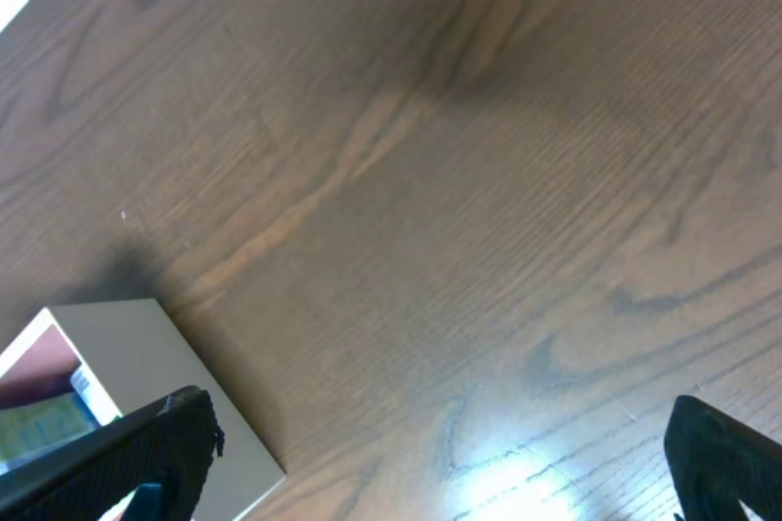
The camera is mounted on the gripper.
- How far is it from the fingertips to the box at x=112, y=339?
A) 33 cm
B) 15 cm
C) 7 cm
- A
